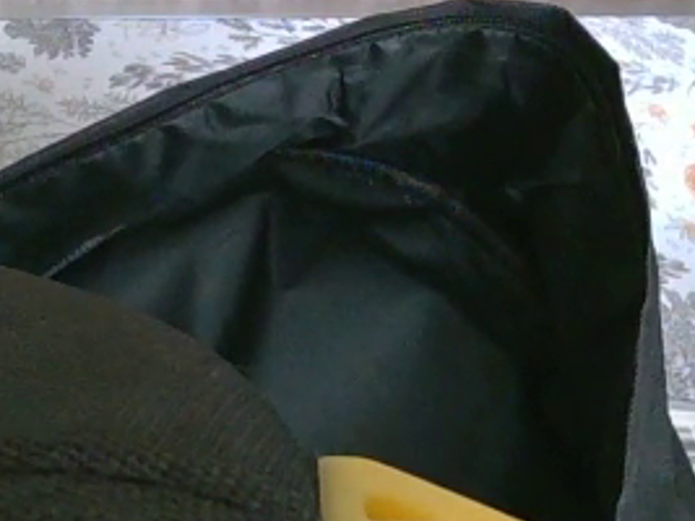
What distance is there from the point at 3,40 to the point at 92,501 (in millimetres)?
587

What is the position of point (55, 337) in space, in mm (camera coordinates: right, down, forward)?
(-25, 7, 88)

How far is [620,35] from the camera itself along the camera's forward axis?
2.641 ft

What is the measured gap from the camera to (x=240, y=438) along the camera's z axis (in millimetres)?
79

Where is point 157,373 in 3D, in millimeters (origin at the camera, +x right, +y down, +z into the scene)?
(-16, 9, 83)

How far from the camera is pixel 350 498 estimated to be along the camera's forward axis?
0.275 feet

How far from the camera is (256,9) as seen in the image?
2.322 feet

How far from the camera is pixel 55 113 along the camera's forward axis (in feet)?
1.92

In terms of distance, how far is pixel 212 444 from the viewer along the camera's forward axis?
7.7 centimetres

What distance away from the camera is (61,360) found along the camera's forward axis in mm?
84

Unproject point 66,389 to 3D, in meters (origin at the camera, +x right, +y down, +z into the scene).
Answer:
(-0.022, 0.010, 0.080)

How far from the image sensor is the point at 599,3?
0.85 metres

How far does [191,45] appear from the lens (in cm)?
65.3
